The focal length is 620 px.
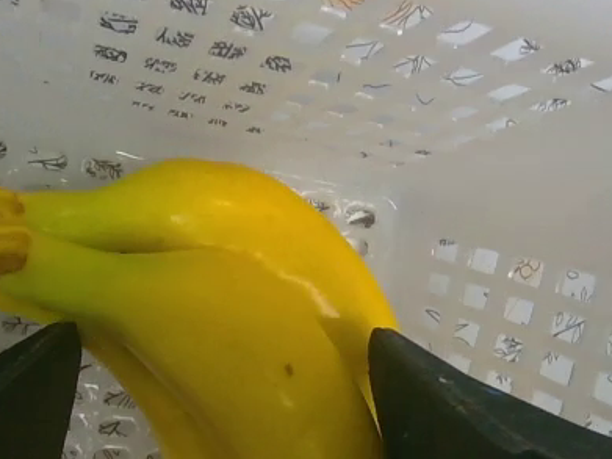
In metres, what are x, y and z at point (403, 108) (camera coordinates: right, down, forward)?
(0.023, -0.029, 0.156)

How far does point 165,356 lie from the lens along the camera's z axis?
11.6cm

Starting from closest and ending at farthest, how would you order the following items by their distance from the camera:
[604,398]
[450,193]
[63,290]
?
[63,290], [604,398], [450,193]

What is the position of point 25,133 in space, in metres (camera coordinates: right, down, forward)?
(-0.074, -0.026, 0.157)

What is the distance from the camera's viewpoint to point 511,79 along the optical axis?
5.32 inches

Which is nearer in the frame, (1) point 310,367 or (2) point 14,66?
(1) point 310,367

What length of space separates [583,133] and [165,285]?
99 mm

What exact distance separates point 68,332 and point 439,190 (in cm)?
11.6

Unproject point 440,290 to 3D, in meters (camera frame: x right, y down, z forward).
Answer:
(0.039, 0.018, 0.186)

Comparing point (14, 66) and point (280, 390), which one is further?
point (14, 66)

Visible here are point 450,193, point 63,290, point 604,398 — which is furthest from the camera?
point 450,193

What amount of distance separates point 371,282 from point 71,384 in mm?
75

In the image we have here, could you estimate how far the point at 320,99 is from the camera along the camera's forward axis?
0.15m

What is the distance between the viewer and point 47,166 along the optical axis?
0.16 meters

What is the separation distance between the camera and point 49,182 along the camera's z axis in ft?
0.53

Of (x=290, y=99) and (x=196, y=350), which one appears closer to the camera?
(x=196, y=350)

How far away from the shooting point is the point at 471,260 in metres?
0.18

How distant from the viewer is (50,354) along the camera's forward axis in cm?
12.1

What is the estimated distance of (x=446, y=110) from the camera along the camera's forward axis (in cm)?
15.5

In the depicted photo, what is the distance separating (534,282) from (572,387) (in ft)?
0.09

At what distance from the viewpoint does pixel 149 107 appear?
16.6 cm

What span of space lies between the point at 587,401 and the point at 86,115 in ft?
0.47
